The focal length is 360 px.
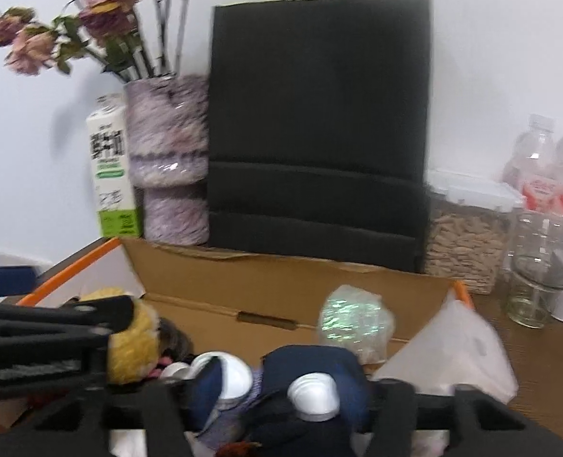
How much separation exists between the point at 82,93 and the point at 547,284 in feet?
2.647

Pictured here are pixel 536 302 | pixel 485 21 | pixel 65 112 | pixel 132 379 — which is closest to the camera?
pixel 132 379

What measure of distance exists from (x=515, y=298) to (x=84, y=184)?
2.522 feet

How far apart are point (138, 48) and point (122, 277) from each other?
0.285 m

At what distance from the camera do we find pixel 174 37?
0.478m

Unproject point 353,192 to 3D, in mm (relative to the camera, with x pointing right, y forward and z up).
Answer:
(77, 381, 40)

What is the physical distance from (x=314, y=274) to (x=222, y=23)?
1.013 ft

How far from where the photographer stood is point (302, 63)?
1.171 ft

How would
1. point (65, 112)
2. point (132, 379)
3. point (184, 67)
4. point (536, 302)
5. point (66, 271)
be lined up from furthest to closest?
point (65, 112), point (184, 67), point (536, 302), point (66, 271), point (132, 379)

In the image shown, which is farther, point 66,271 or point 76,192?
point 76,192

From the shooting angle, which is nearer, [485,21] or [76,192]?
[485,21]

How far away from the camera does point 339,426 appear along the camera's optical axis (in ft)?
0.559

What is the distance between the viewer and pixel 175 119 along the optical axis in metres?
0.420

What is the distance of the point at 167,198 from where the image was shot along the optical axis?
466 millimetres

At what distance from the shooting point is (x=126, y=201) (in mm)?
515

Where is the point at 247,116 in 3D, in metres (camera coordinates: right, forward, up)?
(-0.039, 0.395, 0.130)

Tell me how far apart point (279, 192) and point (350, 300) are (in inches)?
7.45

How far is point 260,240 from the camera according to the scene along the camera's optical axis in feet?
1.418

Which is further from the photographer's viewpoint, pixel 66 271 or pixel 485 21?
pixel 485 21

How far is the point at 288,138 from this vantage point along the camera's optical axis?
389 mm

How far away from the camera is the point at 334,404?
0.174 meters

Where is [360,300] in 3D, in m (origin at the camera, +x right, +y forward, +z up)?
(0.058, 0.253, -0.052)

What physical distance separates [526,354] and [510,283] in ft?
0.317
